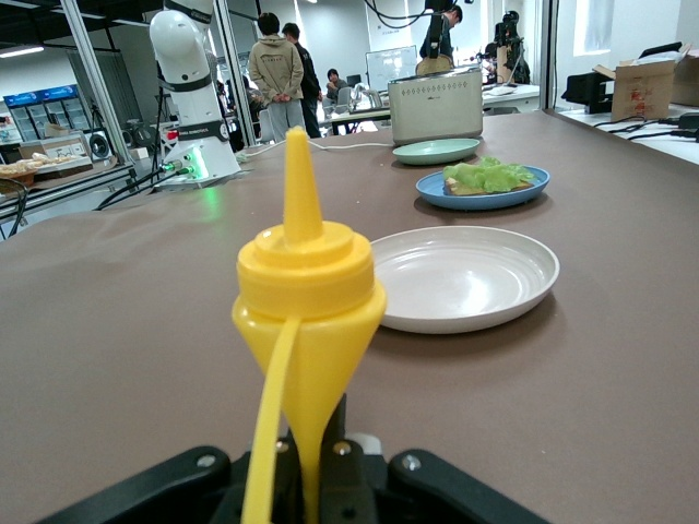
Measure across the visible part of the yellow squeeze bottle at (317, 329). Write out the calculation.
Real span ≈ 3.6 cm
Edge pixels: (234, 322), (372, 335)
Apparent span = sqrt((372 - 234)^2 + (335 - 322)^2) = 139 px
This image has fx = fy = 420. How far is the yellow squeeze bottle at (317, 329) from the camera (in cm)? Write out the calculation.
Depth = focal length * real span / apparent span = 420 * 3.6 / 139 = 10.9 cm
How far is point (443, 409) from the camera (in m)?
0.258
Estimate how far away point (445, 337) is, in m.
0.326
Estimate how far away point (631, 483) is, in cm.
19.8
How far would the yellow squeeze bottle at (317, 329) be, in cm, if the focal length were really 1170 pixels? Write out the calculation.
Depth = focal length * real span / apparent span = 1170 * 3.6 / 139 = 30.3 cm
